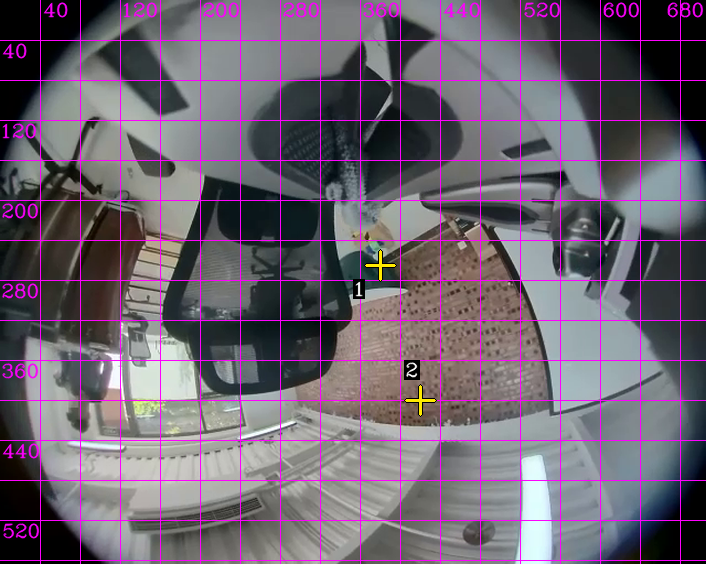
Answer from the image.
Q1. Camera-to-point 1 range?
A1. 1.9 m

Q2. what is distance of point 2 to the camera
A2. 1.7 m

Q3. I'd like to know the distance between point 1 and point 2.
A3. 1.7 m

